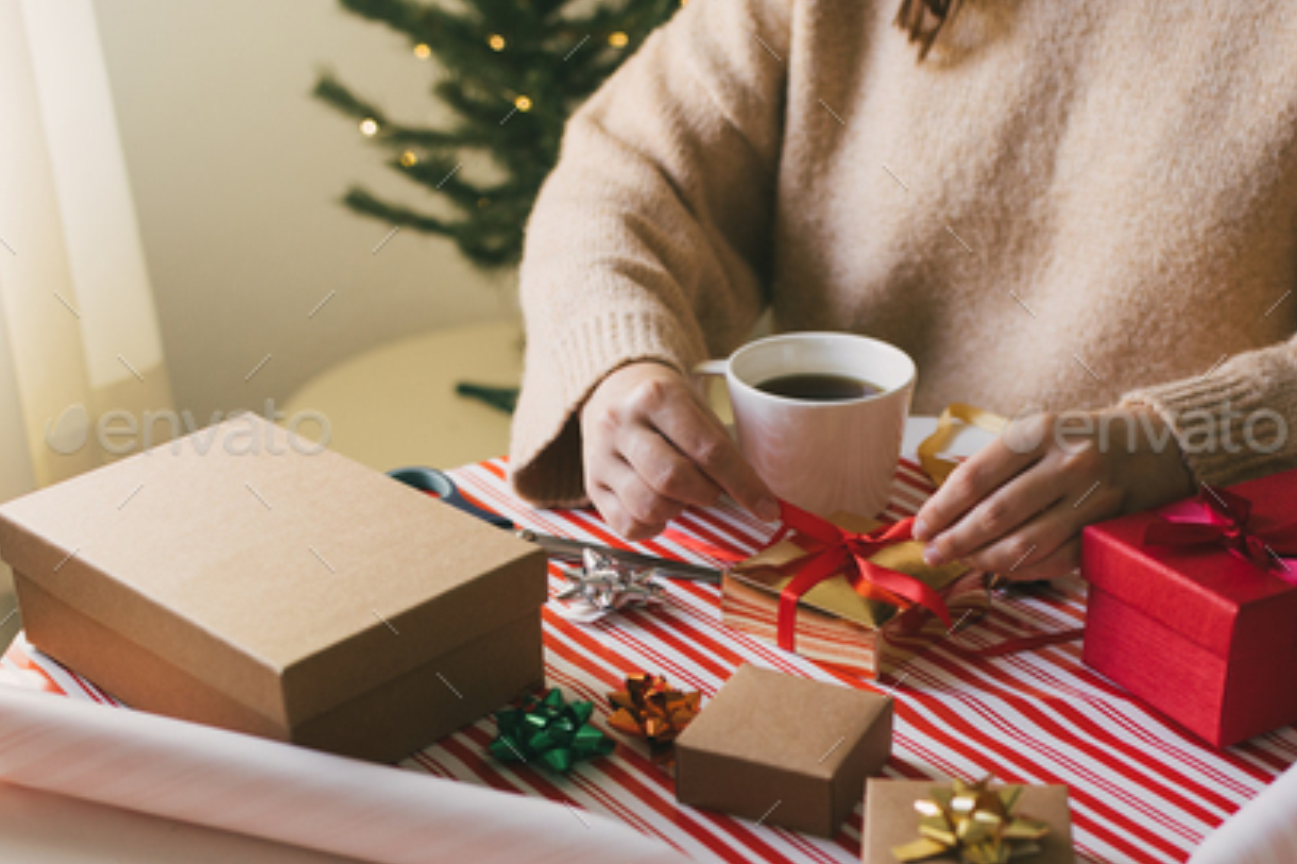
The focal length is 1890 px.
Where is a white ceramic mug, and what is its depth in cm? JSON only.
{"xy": [820, 428], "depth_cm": 88.1}
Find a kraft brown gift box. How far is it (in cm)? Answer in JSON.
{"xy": [278, 594], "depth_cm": 74.2}
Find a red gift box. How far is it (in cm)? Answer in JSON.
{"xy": [1282, 623], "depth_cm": 74.1}
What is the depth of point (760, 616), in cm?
84.5
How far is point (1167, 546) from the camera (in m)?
0.771
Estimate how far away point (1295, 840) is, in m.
0.669
